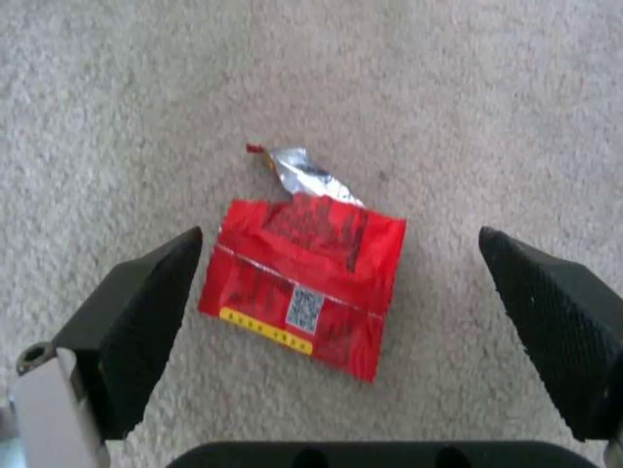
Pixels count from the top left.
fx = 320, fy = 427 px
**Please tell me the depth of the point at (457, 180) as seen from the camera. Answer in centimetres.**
14.7 centimetres

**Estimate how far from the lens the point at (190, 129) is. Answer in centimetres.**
14.0 centimetres

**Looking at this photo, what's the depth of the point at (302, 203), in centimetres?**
13.2 centimetres

